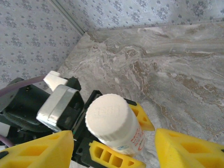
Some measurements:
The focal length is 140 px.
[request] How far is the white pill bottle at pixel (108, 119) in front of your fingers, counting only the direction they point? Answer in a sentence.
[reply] Ignoring sideways offset, the white pill bottle at pixel (108, 119) is ahead of the fingertips along the gripper's pointing direction by 23 mm.
